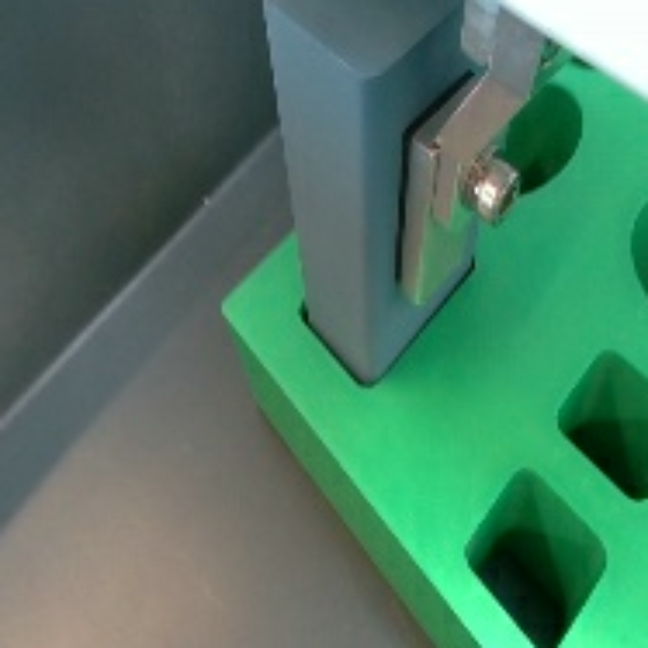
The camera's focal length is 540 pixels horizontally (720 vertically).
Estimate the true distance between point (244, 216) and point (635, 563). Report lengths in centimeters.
20.1
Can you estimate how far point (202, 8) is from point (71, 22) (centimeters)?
5.9
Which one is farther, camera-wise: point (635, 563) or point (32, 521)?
point (32, 521)
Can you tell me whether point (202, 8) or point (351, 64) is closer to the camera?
point (351, 64)
